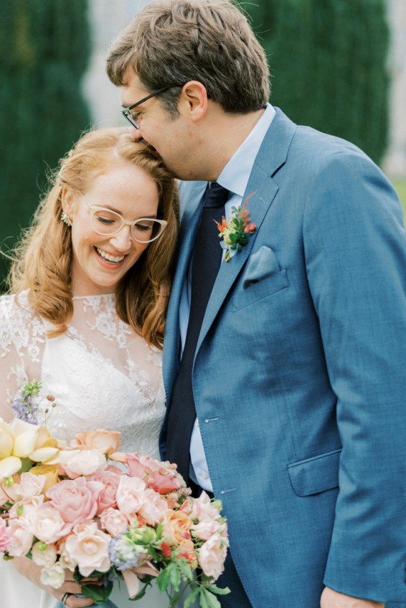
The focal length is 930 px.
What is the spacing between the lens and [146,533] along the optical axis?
206 cm

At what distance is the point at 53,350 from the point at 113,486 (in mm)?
622

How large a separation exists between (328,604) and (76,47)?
13.8m

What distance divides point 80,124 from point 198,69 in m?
12.9

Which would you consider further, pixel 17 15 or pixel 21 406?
pixel 17 15

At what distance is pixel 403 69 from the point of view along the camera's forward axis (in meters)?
34.4

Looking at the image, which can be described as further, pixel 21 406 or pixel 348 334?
pixel 21 406

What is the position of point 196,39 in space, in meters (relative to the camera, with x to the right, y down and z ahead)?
(-0.02, -0.69, 2.38)

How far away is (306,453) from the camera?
228 centimetres

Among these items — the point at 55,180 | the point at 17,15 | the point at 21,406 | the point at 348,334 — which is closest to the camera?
the point at 348,334

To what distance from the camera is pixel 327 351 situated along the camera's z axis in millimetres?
2175

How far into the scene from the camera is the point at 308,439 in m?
2.27

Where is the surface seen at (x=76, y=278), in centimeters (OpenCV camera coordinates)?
(-40, -8, 288)

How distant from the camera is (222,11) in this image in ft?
7.92

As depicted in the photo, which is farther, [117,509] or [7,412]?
[7,412]

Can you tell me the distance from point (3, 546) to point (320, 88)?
13642 millimetres

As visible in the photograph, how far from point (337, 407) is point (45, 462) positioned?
70 cm

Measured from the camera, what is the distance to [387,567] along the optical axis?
2.19m

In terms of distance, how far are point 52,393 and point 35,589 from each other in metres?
0.54

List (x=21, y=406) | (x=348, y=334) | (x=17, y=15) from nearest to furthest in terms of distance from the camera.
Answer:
(x=348, y=334), (x=21, y=406), (x=17, y=15)

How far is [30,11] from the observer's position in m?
14.7

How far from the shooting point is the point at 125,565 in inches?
80.5

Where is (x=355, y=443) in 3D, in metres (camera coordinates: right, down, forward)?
(0.35, 0.32, 2.15)
